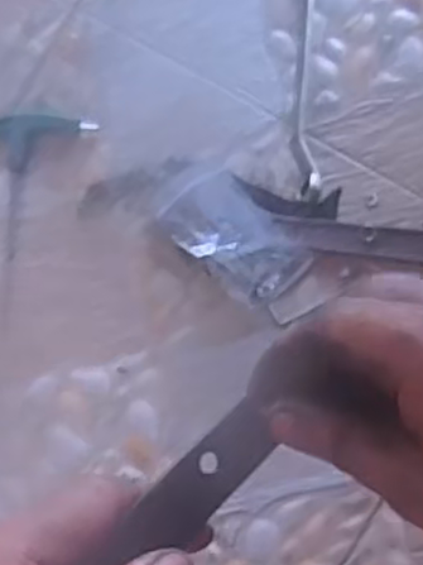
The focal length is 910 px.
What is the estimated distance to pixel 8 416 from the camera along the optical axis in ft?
2.215

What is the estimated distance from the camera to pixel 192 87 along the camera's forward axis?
727 millimetres

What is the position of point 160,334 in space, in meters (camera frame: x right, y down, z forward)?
(-0.038, 0.040, 0.689)

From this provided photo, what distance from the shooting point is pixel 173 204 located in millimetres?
669

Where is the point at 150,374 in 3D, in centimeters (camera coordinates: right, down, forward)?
(-4.6, 7.0, 69.0)

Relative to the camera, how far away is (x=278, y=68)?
722 millimetres

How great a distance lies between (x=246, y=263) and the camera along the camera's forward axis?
0.682 meters

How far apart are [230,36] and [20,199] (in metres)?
0.207

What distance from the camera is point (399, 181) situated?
2.276 feet

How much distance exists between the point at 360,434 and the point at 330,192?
40.6cm

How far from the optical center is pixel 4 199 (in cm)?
73.4

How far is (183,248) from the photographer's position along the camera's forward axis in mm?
680

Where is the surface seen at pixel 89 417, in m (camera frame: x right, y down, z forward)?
(-0.092, 0.102, 0.680)

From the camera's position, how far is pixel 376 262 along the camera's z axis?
67.1cm

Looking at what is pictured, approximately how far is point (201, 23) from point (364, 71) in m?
0.134

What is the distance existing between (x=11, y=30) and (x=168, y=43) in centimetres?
12.8

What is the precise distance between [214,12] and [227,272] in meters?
0.210

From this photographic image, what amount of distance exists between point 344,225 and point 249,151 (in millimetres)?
93
